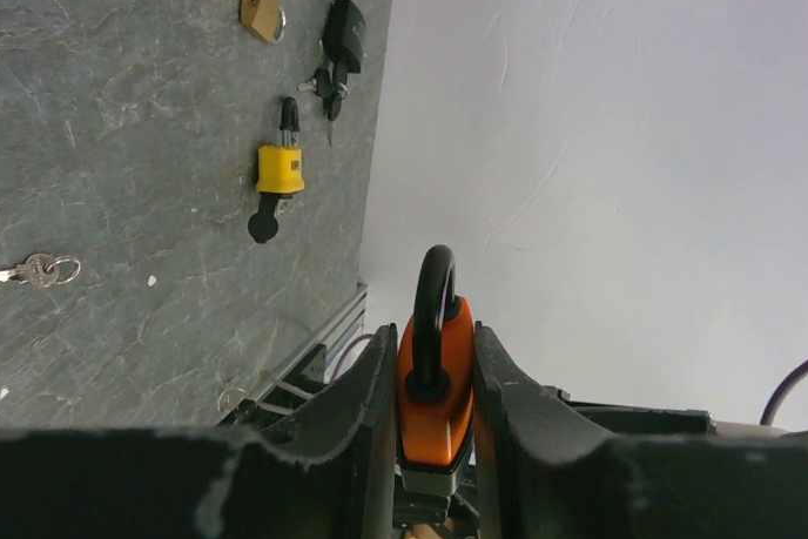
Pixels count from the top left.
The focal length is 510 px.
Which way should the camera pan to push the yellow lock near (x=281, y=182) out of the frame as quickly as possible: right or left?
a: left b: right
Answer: b
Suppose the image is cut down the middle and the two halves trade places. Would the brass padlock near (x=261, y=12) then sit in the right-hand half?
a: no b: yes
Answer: b
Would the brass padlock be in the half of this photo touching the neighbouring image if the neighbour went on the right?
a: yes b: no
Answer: b
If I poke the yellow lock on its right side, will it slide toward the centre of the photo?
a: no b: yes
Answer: a
